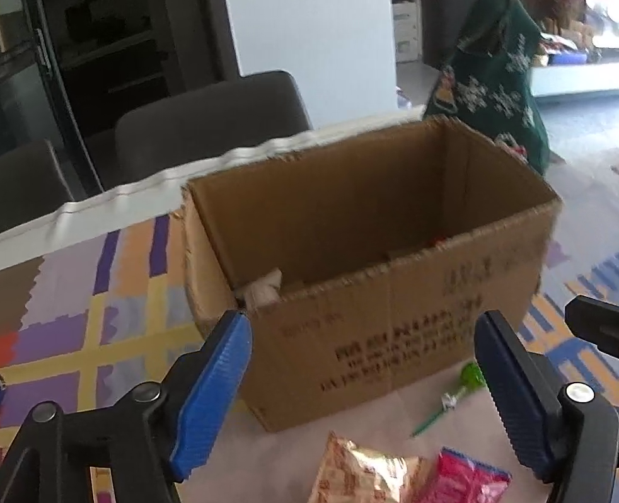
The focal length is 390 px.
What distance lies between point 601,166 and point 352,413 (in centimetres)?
210.0

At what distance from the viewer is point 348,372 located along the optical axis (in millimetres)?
246

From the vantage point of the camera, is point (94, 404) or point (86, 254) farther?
point (86, 254)

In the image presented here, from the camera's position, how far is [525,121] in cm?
37.7

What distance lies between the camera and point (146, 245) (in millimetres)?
501

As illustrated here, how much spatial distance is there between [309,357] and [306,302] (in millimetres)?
48

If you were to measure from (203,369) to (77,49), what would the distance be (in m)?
3.774

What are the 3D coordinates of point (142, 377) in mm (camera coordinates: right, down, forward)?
(-166, 125, 341)

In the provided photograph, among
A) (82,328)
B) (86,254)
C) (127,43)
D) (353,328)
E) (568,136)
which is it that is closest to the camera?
(353,328)

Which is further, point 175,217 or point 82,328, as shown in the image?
point 175,217

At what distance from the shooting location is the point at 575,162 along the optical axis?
5.516 ft

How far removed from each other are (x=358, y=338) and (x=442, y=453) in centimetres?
11.6

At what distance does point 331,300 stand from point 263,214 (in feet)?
0.487

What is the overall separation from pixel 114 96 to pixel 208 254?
10.771 ft

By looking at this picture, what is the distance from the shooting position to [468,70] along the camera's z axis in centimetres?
36.2

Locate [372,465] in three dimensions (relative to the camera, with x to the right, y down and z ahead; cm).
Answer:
(3.5, 13.7, 21.7)

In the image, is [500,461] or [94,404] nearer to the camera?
[500,461]

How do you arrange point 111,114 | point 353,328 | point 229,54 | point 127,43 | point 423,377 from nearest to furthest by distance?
point 353,328 < point 423,377 < point 229,54 < point 127,43 < point 111,114

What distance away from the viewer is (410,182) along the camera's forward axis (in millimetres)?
341

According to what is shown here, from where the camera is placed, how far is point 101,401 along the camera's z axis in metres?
0.324

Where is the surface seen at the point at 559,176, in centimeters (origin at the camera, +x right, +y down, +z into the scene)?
(35.1, -10.1, 45.7)

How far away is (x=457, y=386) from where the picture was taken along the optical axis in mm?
283

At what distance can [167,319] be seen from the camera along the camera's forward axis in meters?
0.393
